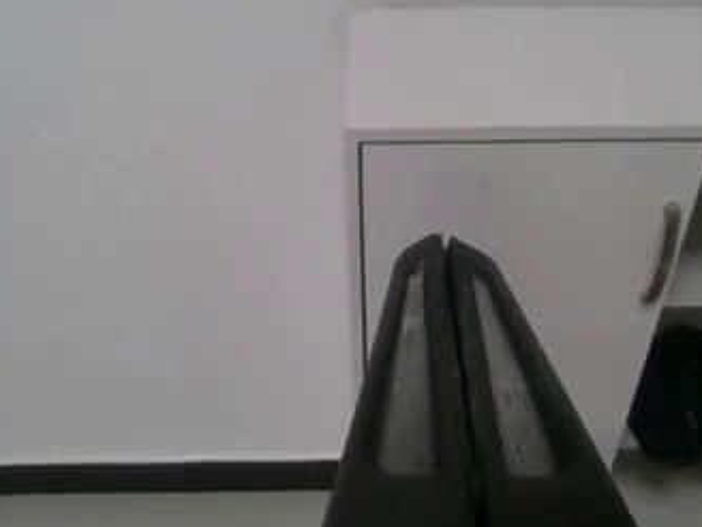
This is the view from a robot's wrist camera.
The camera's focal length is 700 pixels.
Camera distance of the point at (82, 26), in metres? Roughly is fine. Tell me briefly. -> The camera is separated from the point at (82, 26) by 0.80 m.
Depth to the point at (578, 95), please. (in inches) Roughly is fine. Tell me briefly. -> The distance from the camera to the point at (578, 95) is 22 in.
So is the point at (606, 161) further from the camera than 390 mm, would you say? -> Yes.
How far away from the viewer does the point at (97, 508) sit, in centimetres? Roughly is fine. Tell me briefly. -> The depth of the point at (97, 508) is 125 cm.
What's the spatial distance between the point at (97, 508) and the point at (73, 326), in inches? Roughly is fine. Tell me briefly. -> Straight-line distance, the point at (97, 508) to the point at (73, 326): 16 in.
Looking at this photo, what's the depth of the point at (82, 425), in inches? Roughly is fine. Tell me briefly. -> The estimated depth of the point at (82, 425) from the camera is 47 in.
